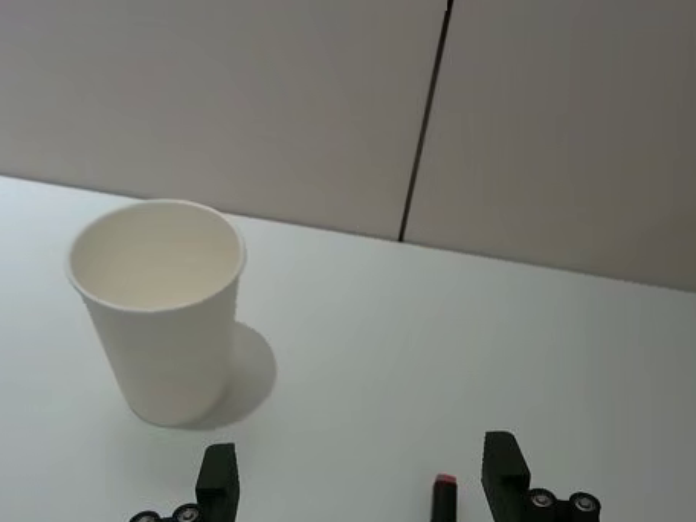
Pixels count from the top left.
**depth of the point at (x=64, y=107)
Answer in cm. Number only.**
47.3

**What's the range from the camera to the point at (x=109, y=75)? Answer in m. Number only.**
0.451

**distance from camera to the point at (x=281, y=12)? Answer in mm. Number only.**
407

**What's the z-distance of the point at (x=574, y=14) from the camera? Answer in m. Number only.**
0.383

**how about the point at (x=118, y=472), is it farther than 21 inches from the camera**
No.

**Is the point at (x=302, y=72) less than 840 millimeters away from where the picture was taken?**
Yes.

